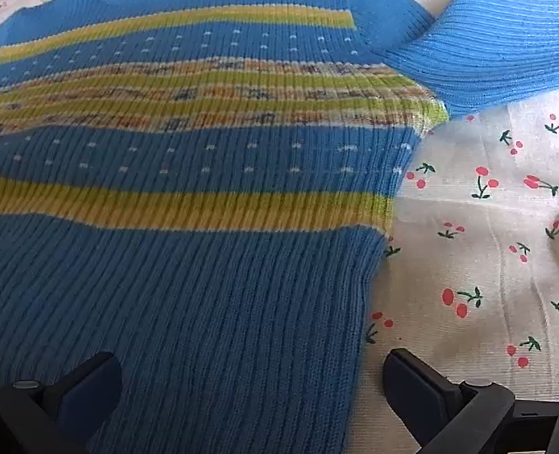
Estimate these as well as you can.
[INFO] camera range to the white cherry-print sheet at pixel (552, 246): 189 millimeters
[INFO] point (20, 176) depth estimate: 245 millimeters
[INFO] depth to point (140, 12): 337 millimeters
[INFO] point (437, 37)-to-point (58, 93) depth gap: 44 millimeters
